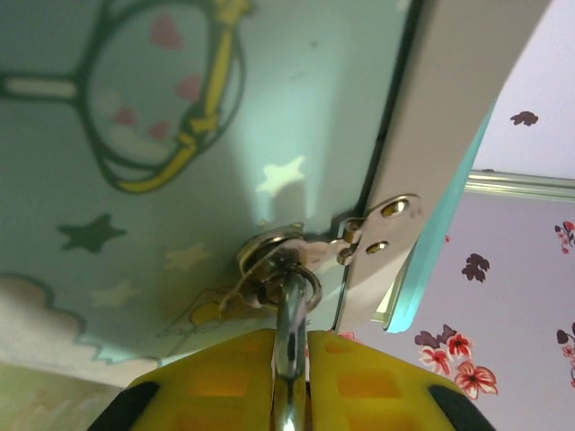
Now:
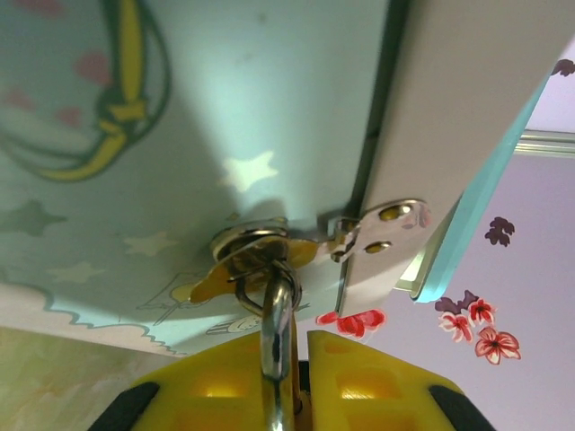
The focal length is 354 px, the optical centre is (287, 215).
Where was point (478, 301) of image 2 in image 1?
[456, 335]
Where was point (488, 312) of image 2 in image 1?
[466, 346]
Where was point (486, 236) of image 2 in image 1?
[463, 272]
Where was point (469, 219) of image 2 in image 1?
[427, 255]
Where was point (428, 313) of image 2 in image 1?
[407, 346]
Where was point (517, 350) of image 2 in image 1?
[494, 385]
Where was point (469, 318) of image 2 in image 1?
[448, 352]
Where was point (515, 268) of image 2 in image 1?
[490, 303]
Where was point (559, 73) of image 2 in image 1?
[522, 123]
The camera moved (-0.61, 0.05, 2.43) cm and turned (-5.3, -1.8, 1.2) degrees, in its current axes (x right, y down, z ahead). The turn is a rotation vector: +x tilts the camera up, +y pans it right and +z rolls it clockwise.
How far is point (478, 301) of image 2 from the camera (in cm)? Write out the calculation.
Same point in image 1: (456, 335)
Lens distortion: small
With the camera's turn undone = (456, 335) rotated by (5.3, 1.8, -1.2) degrees = (467, 297)
Disparity in x = 467 − 478 = -11 px
Pixels from centre = 467 − 287 = 180 px
Depth = (focal length × move right − pixels from centre × move ahead) ÷ disparity = (354 × (-0.61) − 180 × 2.43) ÷ (-11) = (-215.94 − 437.4) ÷ (-11) = -653.34 ÷ (-11) = 59.4 cm
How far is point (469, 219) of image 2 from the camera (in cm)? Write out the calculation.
Same point in image 1: (427, 255)
Lens distortion: small
With the camera's turn undone = (427, 255) rotated by (5.3, 1.8, -1.2) degrees = (440, 219)
Disparity in x = 440 − 469 = -29 px
Pixels from centre = 440 − 287 = 153 px
Depth = (focal length × move right − pixels from centre × move ahead) ÷ disparity = (354 × (-0.61) − 153 × 2.43) ÷ (-29) = (-215.94 − 371.79) ÷ (-29) = -587.73 ÷ (-29) = 20.3 cm
